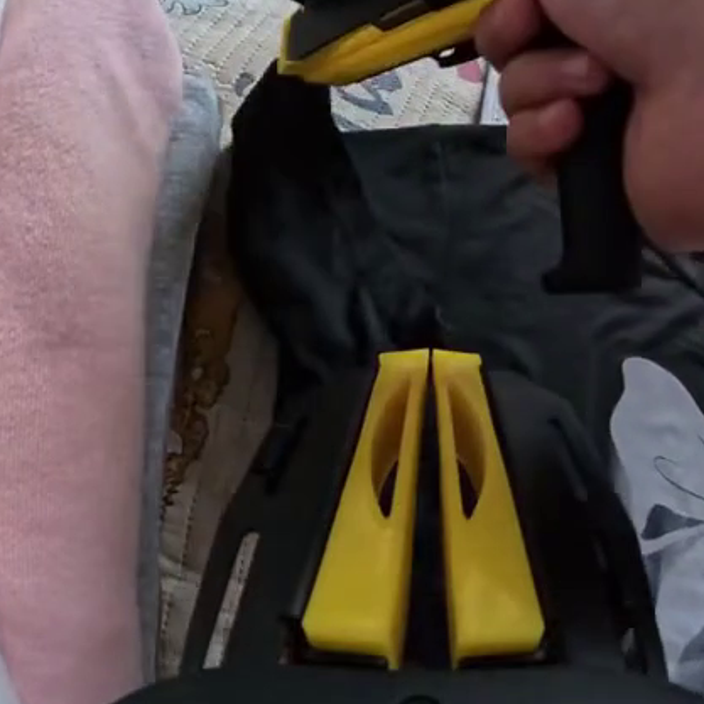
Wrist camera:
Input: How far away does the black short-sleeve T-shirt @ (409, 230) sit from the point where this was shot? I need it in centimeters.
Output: Approx. 36.5 cm
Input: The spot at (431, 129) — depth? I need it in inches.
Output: Approx. 15.8 in
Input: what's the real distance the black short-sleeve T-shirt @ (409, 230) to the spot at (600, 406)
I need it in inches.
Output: Approx. 8.1 in
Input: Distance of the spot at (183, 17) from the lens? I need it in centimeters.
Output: Approx. 39.5 cm
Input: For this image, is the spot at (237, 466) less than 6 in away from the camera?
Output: No
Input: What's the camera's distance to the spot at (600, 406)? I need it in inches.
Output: Approx. 13.2 in
